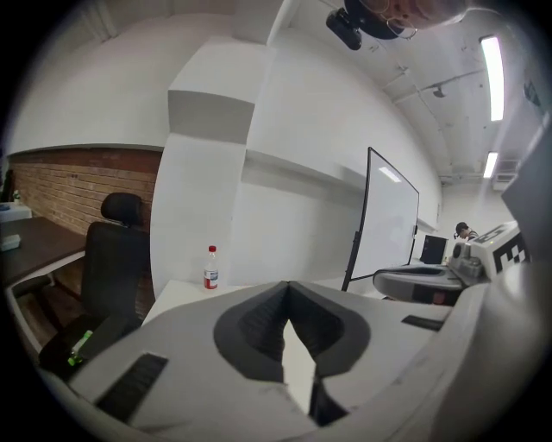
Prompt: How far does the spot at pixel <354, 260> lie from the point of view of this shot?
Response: 686 millimetres

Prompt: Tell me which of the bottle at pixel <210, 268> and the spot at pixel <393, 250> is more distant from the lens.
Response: The spot at pixel <393, 250>

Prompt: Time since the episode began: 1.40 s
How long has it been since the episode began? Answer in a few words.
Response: 1.40 s

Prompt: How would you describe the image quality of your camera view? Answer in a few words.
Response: Fisheye-distorted, slightly soft, dark corners

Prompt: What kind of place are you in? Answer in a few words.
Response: An indoor office or lab room

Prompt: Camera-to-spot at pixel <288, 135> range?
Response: 653 millimetres

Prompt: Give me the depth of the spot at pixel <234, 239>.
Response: 746 millimetres

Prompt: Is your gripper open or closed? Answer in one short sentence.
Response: My gripper looks closed, with its fingertips meeting.

